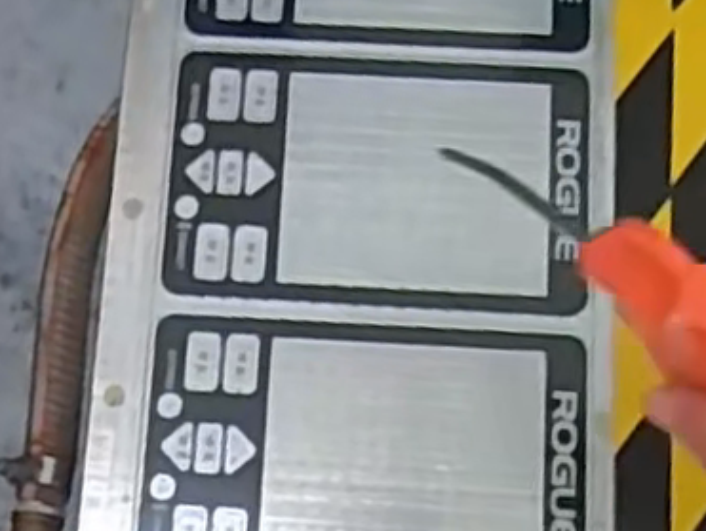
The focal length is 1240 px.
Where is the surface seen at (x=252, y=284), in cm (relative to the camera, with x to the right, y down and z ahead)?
(-4.5, 0.8, 55.8)

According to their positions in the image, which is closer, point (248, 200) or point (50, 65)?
point (248, 200)

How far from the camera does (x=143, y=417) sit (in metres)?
0.545

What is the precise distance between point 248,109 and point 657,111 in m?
0.189

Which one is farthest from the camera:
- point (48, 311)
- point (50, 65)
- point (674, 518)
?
point (50, 65)

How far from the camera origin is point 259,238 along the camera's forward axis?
0.561 metres

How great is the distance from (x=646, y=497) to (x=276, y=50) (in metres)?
0.261

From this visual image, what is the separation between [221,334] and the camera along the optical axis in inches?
21.75

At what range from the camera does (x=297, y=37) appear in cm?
58.4

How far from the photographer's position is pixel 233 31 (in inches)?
22.91

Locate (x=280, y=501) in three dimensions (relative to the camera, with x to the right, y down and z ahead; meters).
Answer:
(-0.031, 0.101, 0.536)

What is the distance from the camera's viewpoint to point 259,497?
21.14 inches

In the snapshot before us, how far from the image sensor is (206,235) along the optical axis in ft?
1.843

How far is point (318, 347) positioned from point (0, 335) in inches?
10.22

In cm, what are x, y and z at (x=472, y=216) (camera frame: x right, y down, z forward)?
(5.4, -2.2, 56.4)

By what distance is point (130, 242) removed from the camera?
0.562 m

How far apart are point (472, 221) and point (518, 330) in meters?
0.053

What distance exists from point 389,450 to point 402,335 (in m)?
0.051

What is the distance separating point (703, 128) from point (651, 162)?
0.097 feet

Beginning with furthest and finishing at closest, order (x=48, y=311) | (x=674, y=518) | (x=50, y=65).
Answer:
(x=50, y=65)
(x=48, y=311)
(x=674, y=518)

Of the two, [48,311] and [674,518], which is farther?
[48,311]

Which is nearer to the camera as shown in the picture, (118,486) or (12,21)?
(118,486)

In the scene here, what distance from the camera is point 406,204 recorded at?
1.859ft
